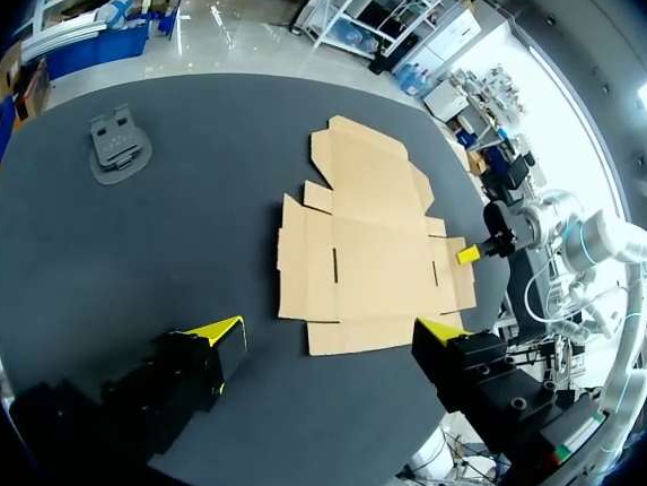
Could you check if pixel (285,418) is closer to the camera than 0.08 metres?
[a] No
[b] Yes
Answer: [a] No
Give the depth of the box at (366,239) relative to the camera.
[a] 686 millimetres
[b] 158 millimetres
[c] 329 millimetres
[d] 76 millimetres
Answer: [c] 329 millimetres
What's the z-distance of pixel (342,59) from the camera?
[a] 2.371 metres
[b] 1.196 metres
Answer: [a] 2.371 metres
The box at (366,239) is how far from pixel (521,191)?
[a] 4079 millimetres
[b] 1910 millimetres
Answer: [a] 4079 millimetres
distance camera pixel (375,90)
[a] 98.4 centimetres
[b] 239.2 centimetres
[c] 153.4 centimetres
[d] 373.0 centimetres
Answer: [b] 239.2 centimetres
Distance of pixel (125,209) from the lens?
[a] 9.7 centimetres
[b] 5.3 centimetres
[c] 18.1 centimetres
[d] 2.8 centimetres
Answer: [c] 18.1 centimetres
